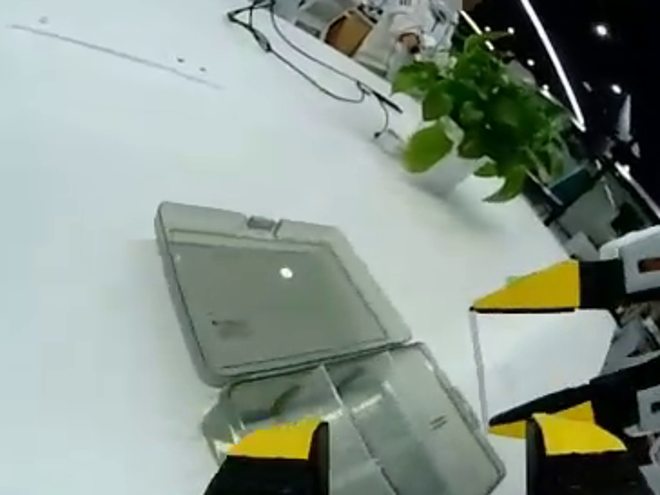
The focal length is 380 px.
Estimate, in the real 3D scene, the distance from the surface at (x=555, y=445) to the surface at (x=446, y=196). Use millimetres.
751 mm

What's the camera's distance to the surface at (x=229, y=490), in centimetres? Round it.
7 cm

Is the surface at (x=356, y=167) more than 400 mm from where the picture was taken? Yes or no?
yes

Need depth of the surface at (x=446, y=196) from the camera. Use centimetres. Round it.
78 cm

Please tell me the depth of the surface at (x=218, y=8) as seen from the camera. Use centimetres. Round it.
69 cm

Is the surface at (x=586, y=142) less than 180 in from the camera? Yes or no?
yes

